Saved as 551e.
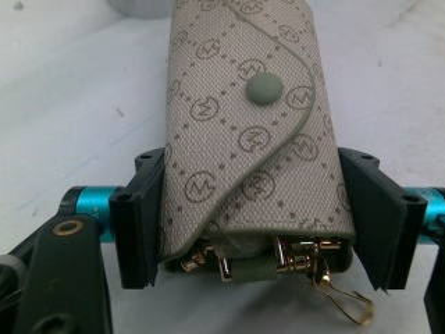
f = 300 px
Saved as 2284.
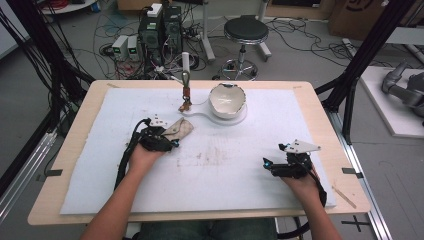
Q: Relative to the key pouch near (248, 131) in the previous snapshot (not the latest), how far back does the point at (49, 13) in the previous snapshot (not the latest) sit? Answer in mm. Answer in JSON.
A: {"estimate_mm": 78}
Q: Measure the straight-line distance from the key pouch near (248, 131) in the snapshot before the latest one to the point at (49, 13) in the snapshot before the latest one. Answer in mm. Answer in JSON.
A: {"estimate_mm": 141}
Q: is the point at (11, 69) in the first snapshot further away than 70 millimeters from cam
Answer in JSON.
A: {"estimate": true}
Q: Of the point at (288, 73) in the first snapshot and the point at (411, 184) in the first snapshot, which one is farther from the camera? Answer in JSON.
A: {"estimate": "point at (411, 184) in the first snapshot"}
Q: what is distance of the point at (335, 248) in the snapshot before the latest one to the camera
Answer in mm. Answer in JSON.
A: {"estimate_mm": 78}
